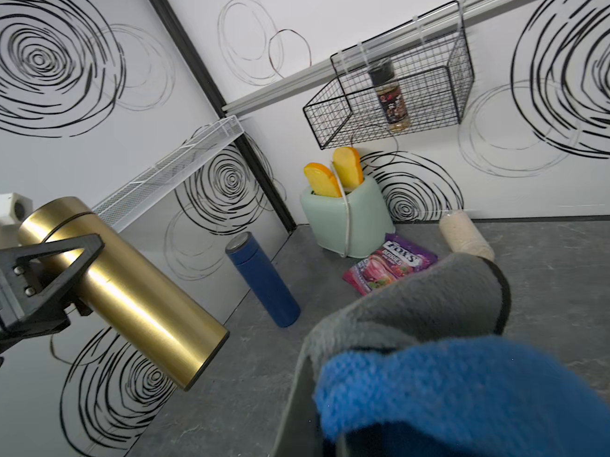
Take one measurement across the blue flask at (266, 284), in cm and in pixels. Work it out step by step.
Real span: about 22.7 cm
Edge pixels: (234, 237), (293, 322)
Span in pixels = sqrt((293 - 234)^2 + (322 - 237)^2) = 103 px
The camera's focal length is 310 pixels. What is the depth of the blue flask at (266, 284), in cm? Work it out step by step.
Depth = focal length * real span / span in pixels = 310 * 22.7 / 103 = 68.3 cm
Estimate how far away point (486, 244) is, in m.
0.58
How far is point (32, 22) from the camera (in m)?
0.62
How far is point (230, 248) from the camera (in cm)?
63.4
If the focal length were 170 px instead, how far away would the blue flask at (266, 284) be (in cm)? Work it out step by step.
Depth = focal length * real span / span in pixels = 170 * 22.7 / 103 = 37.5 cm
